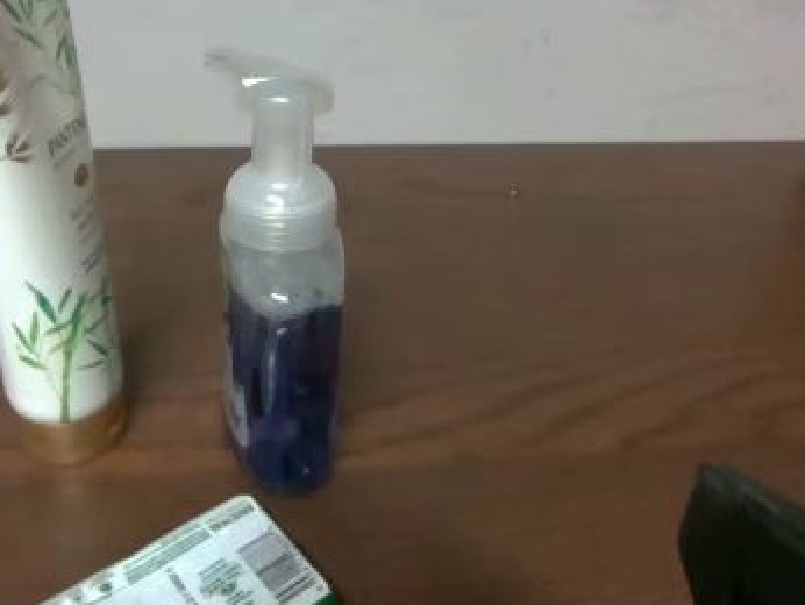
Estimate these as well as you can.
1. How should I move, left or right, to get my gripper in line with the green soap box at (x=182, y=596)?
Relative to the end effector, the green soap box at (x=182, y=596) falls on the left.
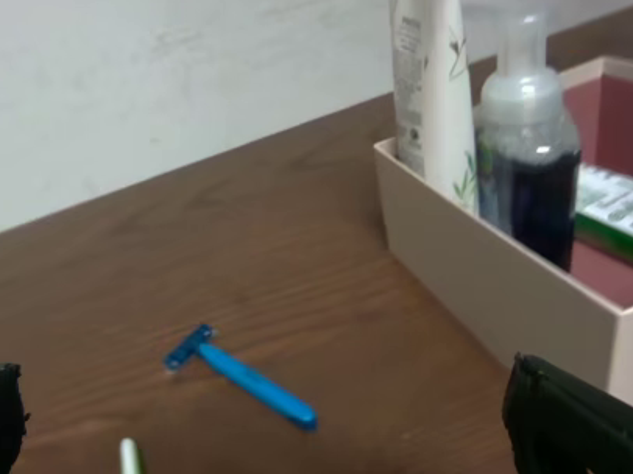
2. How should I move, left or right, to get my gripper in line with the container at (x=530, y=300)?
Relative to the end effector, the container at (x=530, y=300) falls on the right.
